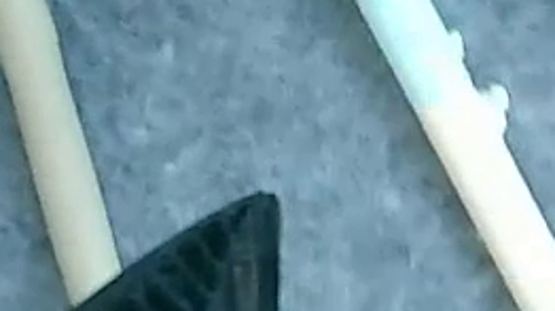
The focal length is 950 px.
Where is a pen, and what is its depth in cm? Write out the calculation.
Position in the image: (18, 9)
Edge pixels: (19, 126), (76, 110)
Size in the image = √((76 − 19)² + (126 − 110)²) = 59 px
True size ≈ 1.1 cm
Depth = focal length × true size / size in the image = 950 × 1.1 / 59 = 17.7 cm
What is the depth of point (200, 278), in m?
0.111
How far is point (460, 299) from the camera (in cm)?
18.9
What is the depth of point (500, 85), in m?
0.182
